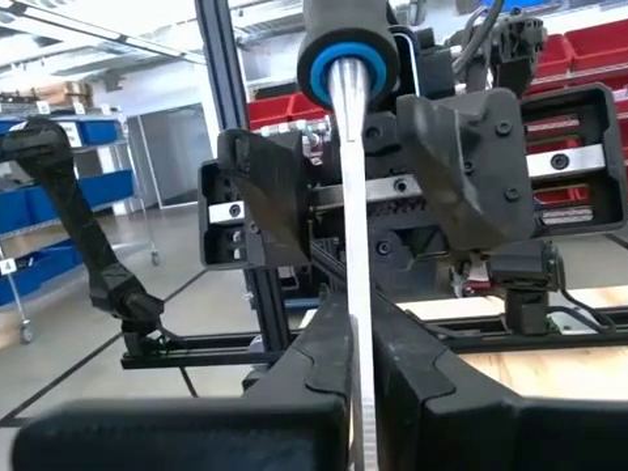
For pixel x=28, y=318 versus pixel x=251, y=181, the deeper object is pixel x=28, y=318.
The camera's distance to pixel x=368, y=43 comes out to 4.0 inches.
Out of pixel x=157, y=326 and pixel x=237, y=58, the one further from the camera is pixel x=157, y=326.
Relative to the camera, pixel x=334, y=37 sits at a depth of 4.0 inches.
Pixel x=38, y=258 is at a depth of 134.9 inches.
The segment joining pixel x=28, y=318 and pixel x=38, y=258 has a length of 19.2 inches.
The real-world distance between pixel x=237, y=58 and pixel x=157, y=326 is approximately 17.5 inches.
